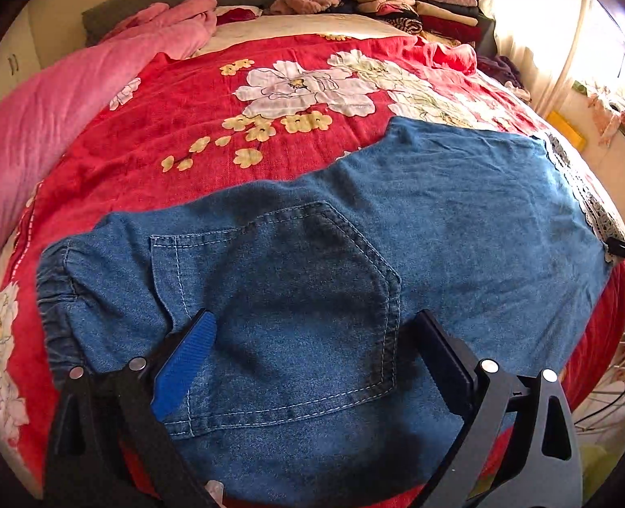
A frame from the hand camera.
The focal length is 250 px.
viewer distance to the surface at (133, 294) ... 3.8 inches
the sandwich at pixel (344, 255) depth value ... not in the image
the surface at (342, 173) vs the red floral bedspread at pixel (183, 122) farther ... the red floral bedspread at pixel (183, 122)
